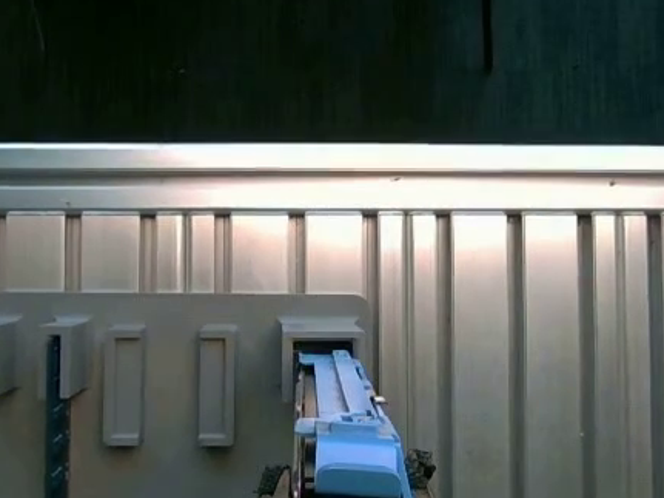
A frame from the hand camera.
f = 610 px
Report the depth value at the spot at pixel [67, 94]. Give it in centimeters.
109.5 centimeters.

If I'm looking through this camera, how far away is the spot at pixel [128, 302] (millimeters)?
310 millimeters.

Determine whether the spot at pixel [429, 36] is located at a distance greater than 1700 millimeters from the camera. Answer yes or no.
No.

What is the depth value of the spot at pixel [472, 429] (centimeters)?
33.5 centimeters.

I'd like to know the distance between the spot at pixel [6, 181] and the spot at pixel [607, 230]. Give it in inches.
12.9 inches.

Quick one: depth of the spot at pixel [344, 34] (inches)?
44.4 inches.

